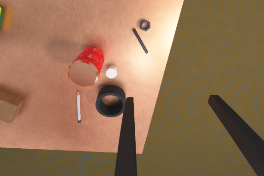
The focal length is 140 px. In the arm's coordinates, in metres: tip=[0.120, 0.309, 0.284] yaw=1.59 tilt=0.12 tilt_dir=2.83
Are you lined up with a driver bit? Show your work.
Driver bit: pixel (139, 40)
Spot straight below the gripper: (137, 36)
Gap right in the picture ~ 0.007 m
Gap up in the picture ~ -0.012 m
Picture right, in the arm's axes = (cos(yaw), sin(yaw)) = (cos(1.59), sin(1.59)) = (-0.019, 1.000)
Picture up, in the arm's axes = (-sin(yaw), cos(yaw)) = (-1.000, -0.019)
Move = gap right * picture right + gap up * picture up = 0.007 * (-0.019, 1.000) + (-0.012) * (-1.000, -0.019) = (0.012, 0.007) m
New position = tip + move = (0.120, 0.309) + (0.012, 0.007) = (0.132, 0.316) m
Distance to move = sqrt(0.012**2 + 0.007**2) = 0.014 m
Lined up (within 0.02 m)? 0.014 < 0.02, so yes
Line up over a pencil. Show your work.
Pencil: pixel (78, 107)
Spot straight below the gripper: (137, 36)
Gap right in the picture ~ -0.201 m
Gap up in the picture ~ -0.229 m
Picture right, in the arm's axes = (cos(yaw), sin(yaw)) = (cos(1.59), sin(1.59)) = (-0.019, 1.000)
Picture up, in the arm's axes = (-sin(yaw), cos(yaw)) = (-1.000, -0.019)
Move = gap right * picture right + gap up * picture up = -0.201 * (-0.019, 1.000) + (-0.229) * (-1.000, -0.019) = (0.233, -0.197) m
New position = tip + move = (0.120, 0.309) + (0.233, -0.197) = (0.353, 0.112) m
Distance to move = sqrt(0.233**2 + (-0.197)**2) = 0.305 m
Lined up before moving (within 0.02 m)? 0.305 >= 0.02, so no
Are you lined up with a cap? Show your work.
Cap: pixel (111, 71)
Spot straight below the gripper: (137, 36)
Gap right in the picture ~ -0.079 m
Gap up in the picture ~ -0.096 m
Picture right, in the arm's axes = (cos(yaw), sin(yaw)) = (cos(1.59), sin(1.59)) = (-0.019, 1.000)
Picture up, in the arm's axes = (-sin(yaw), cos(yaw)) = (-1.000, -0.019)
Move = gap right * picture right + gap up * picture up = -0.079 * (-0.019, 1.000) + (-0.096) * (-1.000, -0.019) = (0.098, -0.077) m
New position = tip + move = (0.120, 0.309) + (0.098, -0.077) = (0.218, 0.232) m
Distance to move = sqrt(0.098**2 + (-0.077)**2) = 0.125 m
Lined up (within 0.02 m)? 0.125 >= 0.02, so no
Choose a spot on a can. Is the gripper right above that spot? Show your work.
Can: pixel (86, 67)
Spot straight below the gripper: (137, 36)
Gap right in the picture ~ -0.120 m
Gap up in the picture ~ -0.042 m
Picture right, in the arm's axes = (cos(yaw), sin(yaw)) = (cos(1.59), sin(1.59)) = (-0.019, 1.000)
Picture up, in the arm's axes = (-sin(yaw), cos(yaw)) = (-1.000, -0.019)
Move = gap right * picture right + gap up * picture up = -0.120 * (-0.019, 1.000) + (-0.042) * (-1.000, -0.019) = (0.044, -0.119) m
New position = tip + move = (0.120, 0.309) + (0.044, -0.119) = (0.164, 0.190) m
Distance to move = sqrt(0.044**2 + (-0.119)**2) = 0.127 m
Lined up (within 0.02 m)? 0.127 >= 0.02, so no
